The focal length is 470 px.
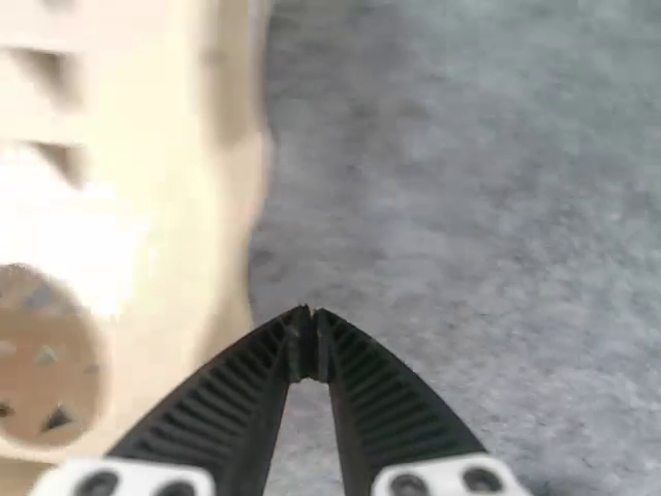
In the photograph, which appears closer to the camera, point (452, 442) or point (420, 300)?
point (452, 442)

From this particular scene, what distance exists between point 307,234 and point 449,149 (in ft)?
0.190

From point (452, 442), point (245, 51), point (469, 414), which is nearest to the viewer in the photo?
point (452, 442)

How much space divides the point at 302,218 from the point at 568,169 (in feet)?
0.308

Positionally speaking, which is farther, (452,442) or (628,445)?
(628,445)

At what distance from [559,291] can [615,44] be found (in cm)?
8.8

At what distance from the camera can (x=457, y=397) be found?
0.669 ft

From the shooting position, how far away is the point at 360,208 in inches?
6.59

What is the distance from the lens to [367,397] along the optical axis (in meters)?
0.097

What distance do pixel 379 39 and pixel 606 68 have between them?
0.240 feet

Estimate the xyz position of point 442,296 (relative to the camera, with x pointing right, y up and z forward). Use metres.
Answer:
(0.046, -0.021, 0.183)

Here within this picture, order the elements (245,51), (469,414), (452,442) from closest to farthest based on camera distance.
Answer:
1. (452,442)
2. (245,51)
3. (469,414)

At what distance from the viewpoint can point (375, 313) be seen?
0.609 feet

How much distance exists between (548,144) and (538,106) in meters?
0.013

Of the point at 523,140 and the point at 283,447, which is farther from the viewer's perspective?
the point at 283,447

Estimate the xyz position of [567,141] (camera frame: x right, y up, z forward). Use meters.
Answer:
(0.081, 0.034, 0.158)

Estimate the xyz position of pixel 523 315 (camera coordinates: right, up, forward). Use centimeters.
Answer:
(7.8, -2.9, 18.7)

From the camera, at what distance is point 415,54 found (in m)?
0.147

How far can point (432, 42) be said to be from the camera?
0.478ft

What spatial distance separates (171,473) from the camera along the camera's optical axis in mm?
74

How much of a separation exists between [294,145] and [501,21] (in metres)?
0.074

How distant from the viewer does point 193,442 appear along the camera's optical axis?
84 mm

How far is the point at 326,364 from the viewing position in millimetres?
116
